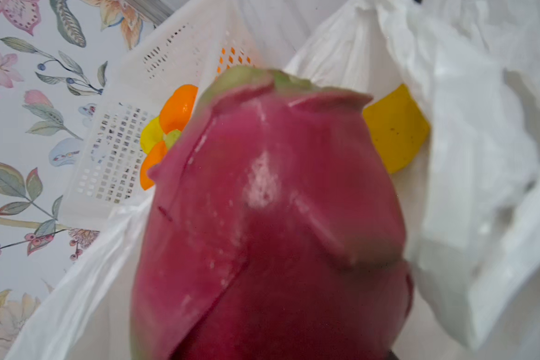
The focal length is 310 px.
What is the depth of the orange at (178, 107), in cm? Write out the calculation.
Real size: about 7.2 cm
Edge pixels: (164, 133), (191, 85)
Apparent size = sqrt((191 - 164)^2 + (133 - 85)^2) = 55 px
Depth = focal length * real size / apparent size = 310 * 7.2 / 55 = 40.6 cm
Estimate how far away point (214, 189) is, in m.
0.066
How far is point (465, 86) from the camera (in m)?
0.070
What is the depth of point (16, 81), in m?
0.536
